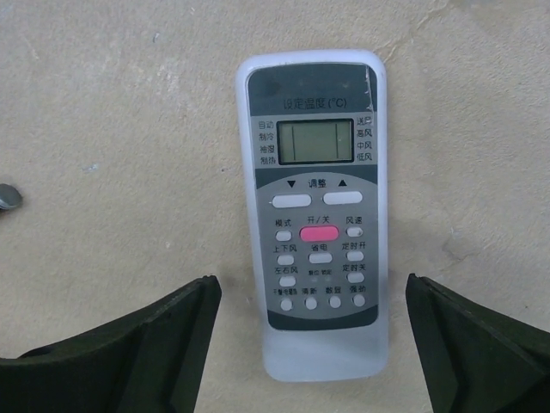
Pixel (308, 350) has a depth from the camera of 15.3 centimetres.
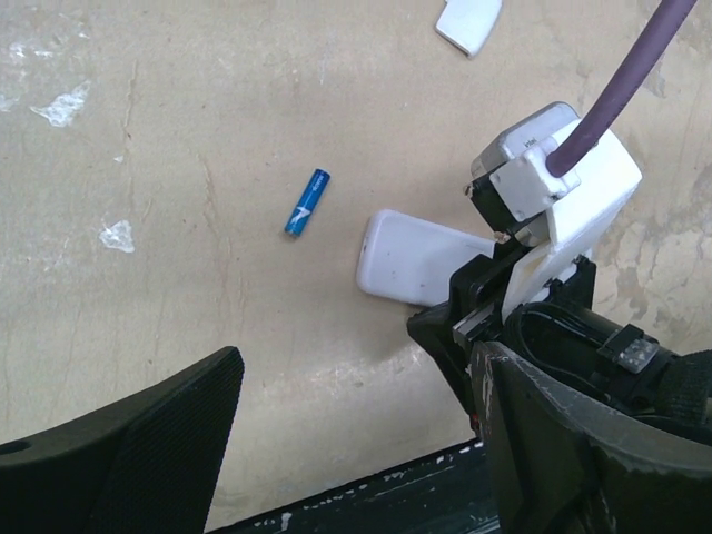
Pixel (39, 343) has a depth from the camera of 25.7 centimetres.
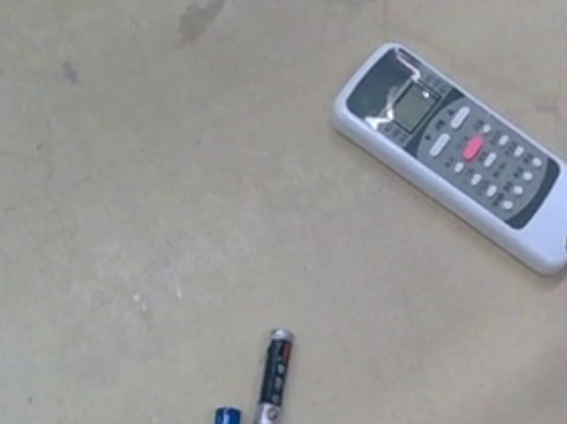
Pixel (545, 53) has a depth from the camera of 45.9 centimetres.
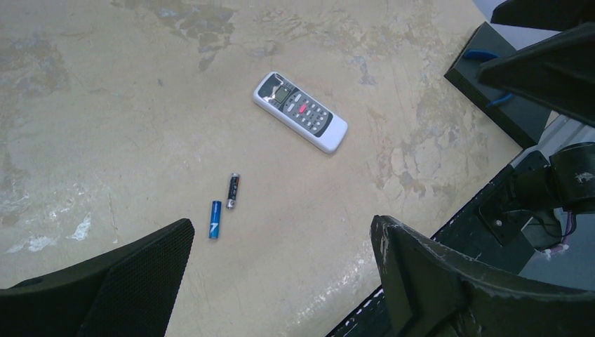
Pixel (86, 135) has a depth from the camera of 33.5 centimetres.
